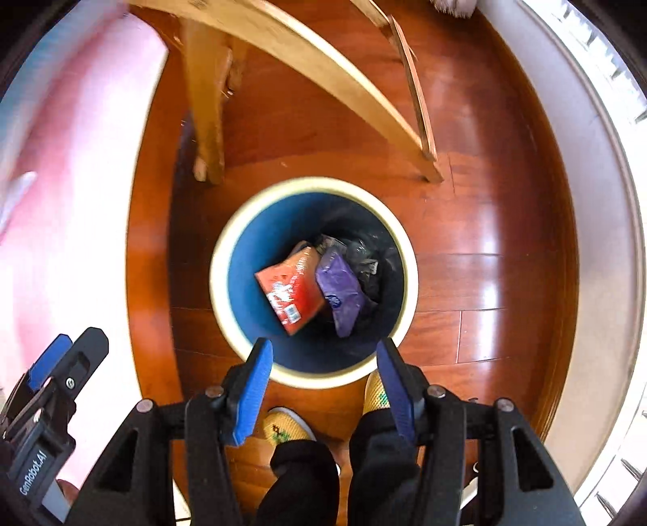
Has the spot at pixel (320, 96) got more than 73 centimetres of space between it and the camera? No
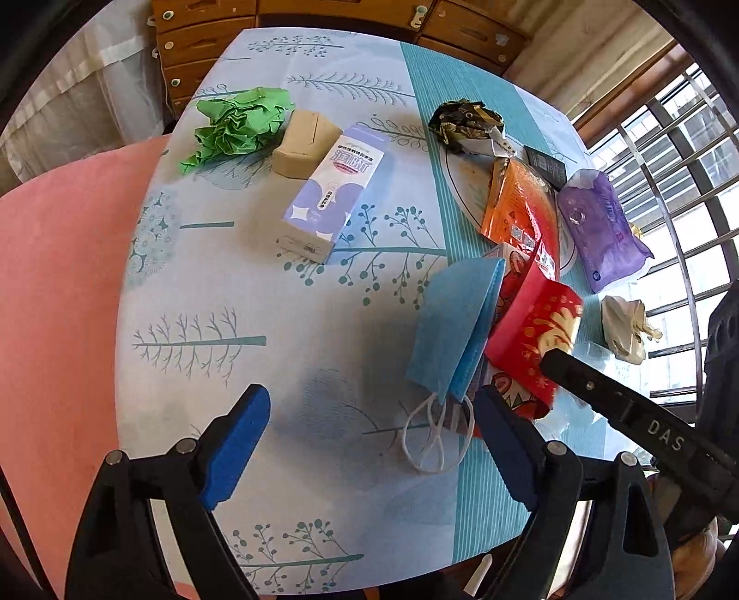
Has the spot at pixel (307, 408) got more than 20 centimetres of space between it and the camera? No
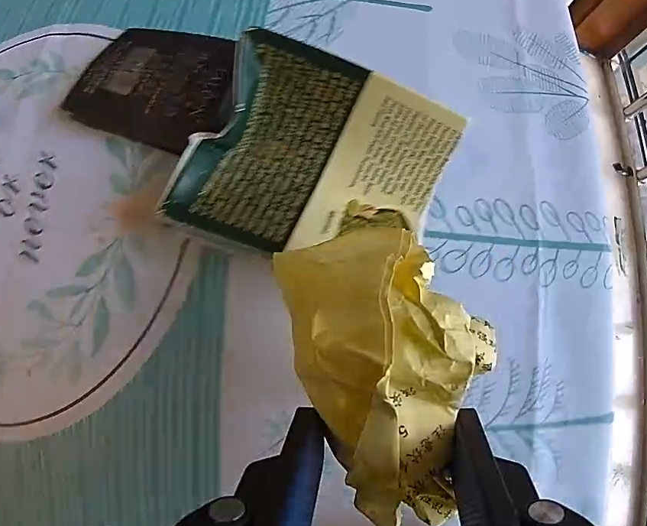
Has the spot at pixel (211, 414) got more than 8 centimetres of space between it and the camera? Yes
